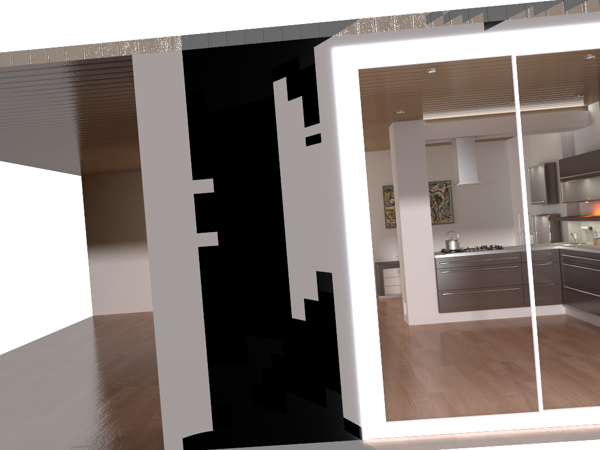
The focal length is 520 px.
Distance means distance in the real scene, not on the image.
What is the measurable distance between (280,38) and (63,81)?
1.76m

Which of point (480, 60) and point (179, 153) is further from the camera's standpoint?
point (480, 60)

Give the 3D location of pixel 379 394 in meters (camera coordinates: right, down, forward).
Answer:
(0.54, 1.14, 3.50)

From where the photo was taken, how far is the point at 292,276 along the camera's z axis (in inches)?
137

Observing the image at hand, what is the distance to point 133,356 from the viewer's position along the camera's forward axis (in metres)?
6.38

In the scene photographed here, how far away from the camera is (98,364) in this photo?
241 inches

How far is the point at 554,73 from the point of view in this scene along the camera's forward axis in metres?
4.95

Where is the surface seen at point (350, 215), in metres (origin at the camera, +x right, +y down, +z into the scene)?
(0.34, -0.06, 3.46)

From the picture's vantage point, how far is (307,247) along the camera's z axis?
348 centimetres

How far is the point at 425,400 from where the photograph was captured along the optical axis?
4106 millimetres

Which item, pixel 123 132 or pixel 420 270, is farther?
pixel 420 270

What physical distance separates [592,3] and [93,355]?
6.35 metres

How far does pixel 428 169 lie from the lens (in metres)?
9.78

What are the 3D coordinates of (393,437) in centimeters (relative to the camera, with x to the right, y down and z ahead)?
(62, 142, 347)

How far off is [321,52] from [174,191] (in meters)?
1.35

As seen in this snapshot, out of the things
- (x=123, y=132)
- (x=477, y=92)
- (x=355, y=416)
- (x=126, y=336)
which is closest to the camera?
(x=355, y=416)

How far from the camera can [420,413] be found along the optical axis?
3.85 meters

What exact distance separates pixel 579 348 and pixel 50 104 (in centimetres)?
554

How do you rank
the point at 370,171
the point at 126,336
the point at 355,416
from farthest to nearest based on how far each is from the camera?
the point at 370,171, the point at 126,336, the point at 355,416

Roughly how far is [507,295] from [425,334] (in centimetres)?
133

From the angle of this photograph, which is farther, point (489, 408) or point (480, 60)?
point (480, 60)

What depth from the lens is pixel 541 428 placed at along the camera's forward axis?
3.44 meters

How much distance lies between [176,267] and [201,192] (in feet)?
1.75
